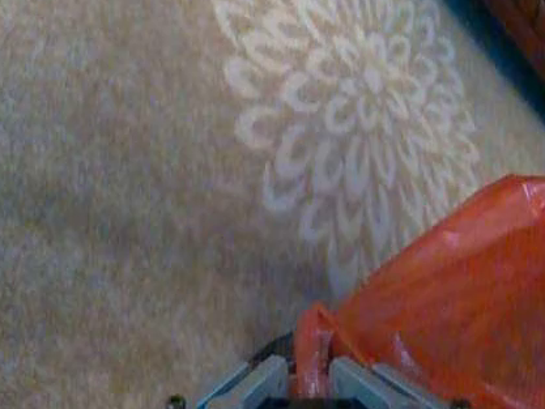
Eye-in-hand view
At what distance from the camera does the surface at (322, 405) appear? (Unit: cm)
14.4
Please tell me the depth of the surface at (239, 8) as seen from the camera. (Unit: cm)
44.6
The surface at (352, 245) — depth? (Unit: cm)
46.3
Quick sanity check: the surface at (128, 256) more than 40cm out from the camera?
no
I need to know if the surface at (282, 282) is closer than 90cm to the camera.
yes
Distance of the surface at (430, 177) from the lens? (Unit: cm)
56.9
